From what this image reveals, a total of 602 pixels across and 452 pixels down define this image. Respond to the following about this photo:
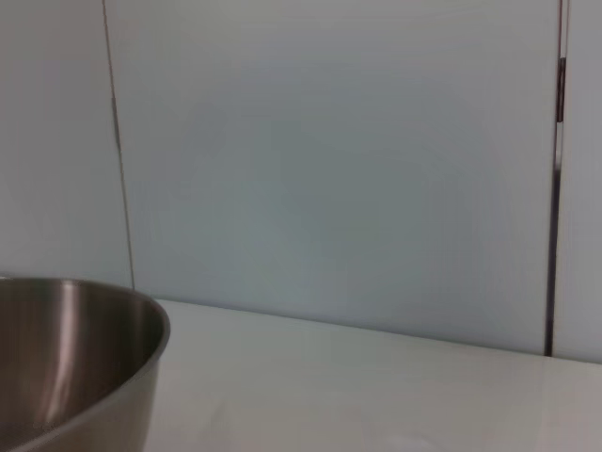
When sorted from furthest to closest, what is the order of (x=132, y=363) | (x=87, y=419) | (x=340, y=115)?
(x=340, y=115) > (x=132, y=363) > (x=87, y=419)

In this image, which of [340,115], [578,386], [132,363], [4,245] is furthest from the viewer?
[4,245]

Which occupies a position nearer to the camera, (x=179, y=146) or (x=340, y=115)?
(x=340, y=115)

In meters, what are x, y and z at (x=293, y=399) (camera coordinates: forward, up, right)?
(0.374, -0.113, -0.009)

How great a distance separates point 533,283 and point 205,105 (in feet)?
1.022

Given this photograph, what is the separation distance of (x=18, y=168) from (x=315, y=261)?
0.375 meters

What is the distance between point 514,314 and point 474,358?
45mm

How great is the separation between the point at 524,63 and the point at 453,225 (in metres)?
0.124

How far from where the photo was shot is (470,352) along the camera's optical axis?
0.442 meters

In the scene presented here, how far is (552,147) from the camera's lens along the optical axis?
1.286 ft

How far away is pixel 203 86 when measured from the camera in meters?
0.508

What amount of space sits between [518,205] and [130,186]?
36.9cm

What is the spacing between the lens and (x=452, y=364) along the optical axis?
0.420 meters

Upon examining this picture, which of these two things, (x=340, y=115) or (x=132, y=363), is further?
(x=340, y=115)

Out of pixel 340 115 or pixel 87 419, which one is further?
pixel 340 115

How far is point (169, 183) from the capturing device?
55.2cm

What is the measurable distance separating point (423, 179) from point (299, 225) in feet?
0.390

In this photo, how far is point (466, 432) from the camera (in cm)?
33.1

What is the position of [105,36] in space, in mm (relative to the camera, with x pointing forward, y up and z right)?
(548, 182, -192)

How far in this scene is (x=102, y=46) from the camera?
21.76 inches

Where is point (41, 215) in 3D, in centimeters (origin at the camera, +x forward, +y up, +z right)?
(64.5, 1.4, -29.8)

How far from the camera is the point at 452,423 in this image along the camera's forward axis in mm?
341

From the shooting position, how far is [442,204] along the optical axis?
0.436 metres
